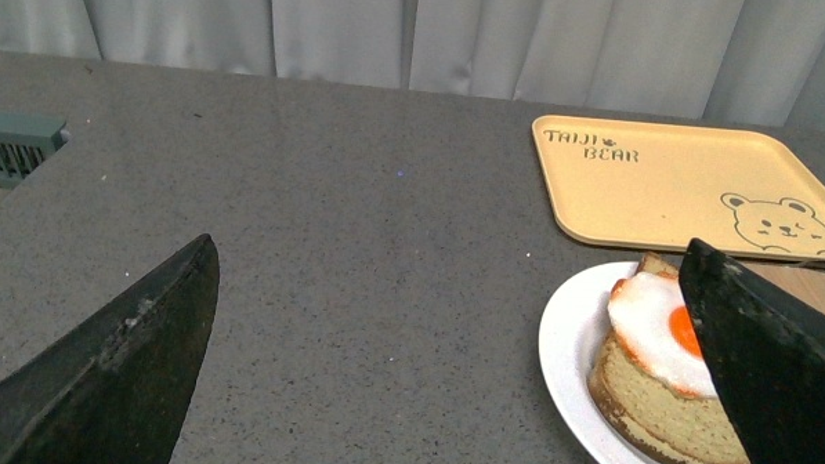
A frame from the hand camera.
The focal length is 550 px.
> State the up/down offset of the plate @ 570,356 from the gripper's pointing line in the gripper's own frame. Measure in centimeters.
24.2cm down
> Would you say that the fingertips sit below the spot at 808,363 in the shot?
no
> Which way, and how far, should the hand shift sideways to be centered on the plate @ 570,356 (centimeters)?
11.1cm to the right
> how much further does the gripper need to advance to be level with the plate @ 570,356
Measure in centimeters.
17.8cm
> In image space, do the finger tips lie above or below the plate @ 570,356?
above
